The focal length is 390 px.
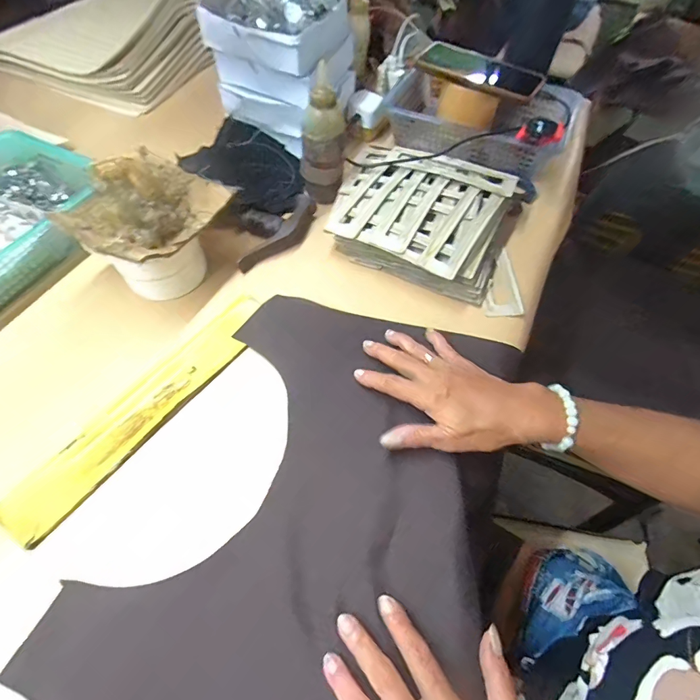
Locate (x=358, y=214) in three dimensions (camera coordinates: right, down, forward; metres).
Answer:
(0.009, -0.152, 0.442)

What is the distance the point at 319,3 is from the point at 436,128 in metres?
0.197

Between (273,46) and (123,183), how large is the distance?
0.238 m

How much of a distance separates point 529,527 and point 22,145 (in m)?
0.789

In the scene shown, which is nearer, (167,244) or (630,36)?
(167,244)

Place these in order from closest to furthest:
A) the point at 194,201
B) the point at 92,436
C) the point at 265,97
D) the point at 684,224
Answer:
the point at 92,436
the point at 194,201
the point at 265,97
the point at 684,224

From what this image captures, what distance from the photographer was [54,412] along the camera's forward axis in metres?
0.497

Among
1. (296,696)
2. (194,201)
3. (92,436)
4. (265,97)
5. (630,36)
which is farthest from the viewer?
(630,36)

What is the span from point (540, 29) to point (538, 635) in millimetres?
850

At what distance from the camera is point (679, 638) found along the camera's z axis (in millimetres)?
216

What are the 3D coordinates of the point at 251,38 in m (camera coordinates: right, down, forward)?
(-0.107, -0.339, 0.427)

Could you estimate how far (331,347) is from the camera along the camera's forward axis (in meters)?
0.384

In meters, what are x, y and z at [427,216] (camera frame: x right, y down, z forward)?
(0.086, -0.148, 0.437)

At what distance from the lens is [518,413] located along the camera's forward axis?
310mm

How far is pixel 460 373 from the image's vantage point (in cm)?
34.3

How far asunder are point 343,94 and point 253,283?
0.295 meters

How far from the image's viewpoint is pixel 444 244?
0.417m

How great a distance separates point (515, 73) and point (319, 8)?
28.6 centimetres

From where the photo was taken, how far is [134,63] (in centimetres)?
57.4

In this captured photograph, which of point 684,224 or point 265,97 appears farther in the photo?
point 684,224

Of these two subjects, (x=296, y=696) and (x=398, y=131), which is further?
(x=398, y=131)

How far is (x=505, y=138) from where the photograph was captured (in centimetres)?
49.3

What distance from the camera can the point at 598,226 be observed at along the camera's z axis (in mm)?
703
